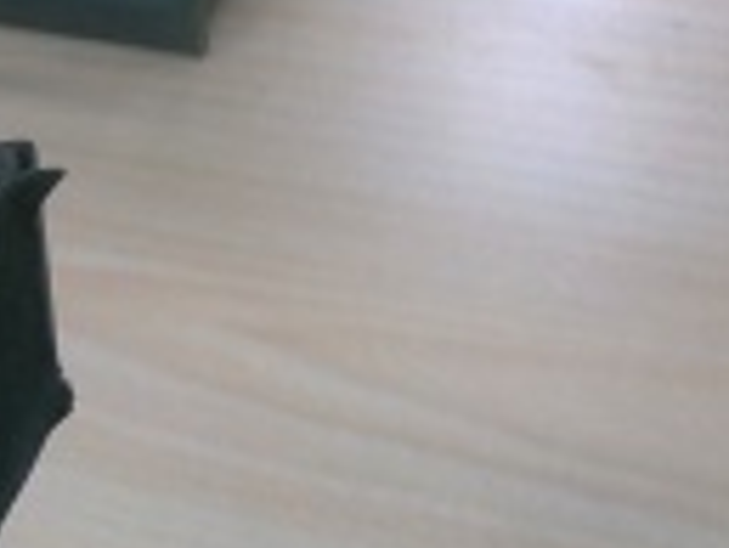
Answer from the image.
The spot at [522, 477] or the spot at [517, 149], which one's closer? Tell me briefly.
The spot at [522, 477] sits closer.
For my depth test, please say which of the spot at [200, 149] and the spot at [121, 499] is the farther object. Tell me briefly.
The spot at [200, 149], it's more distant.
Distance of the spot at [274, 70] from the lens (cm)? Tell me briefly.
Estimated at 28.0 cm.
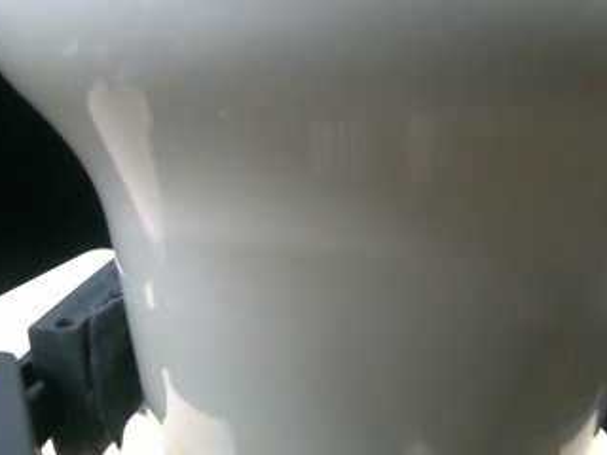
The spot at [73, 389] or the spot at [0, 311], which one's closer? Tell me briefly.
The spot at [73, 389] sits closer.
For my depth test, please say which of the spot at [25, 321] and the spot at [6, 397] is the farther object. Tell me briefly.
The spot at [25, 321], it's more distant.
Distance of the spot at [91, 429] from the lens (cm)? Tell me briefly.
Estimated at 6.9 cm.
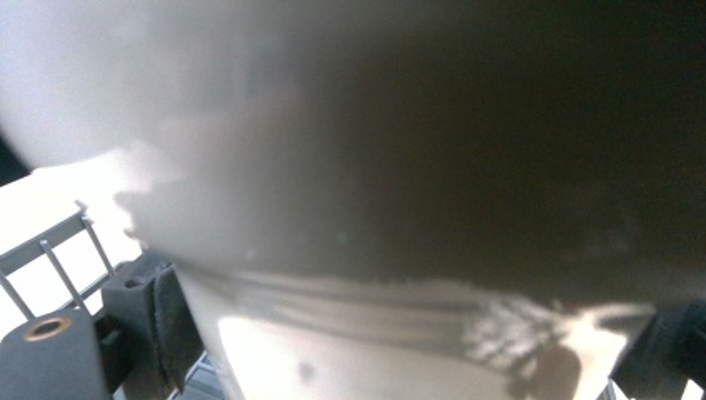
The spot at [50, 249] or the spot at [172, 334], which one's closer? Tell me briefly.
The spot at [172, 334] sits closer.
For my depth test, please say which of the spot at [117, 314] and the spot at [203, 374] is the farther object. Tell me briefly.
The spot at [203, 374], it's more distant.
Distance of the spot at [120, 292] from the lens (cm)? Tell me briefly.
Estimated at 6.7 cm.
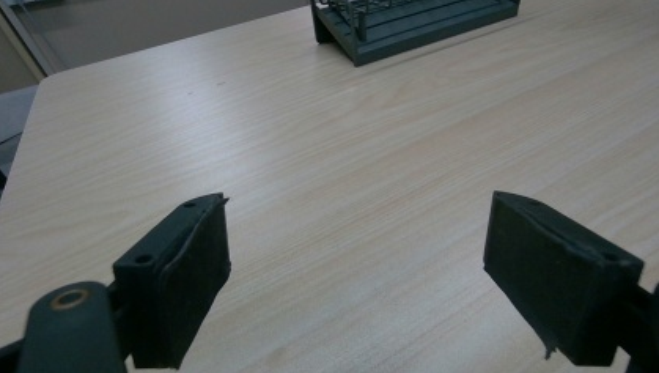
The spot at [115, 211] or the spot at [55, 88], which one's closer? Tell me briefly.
The spot at [115, 211] sits closer.
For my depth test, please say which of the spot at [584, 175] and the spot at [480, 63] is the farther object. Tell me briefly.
The spot at [480, 63], it's more distant.
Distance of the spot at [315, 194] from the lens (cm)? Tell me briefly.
Estimated at 23.4 cm.
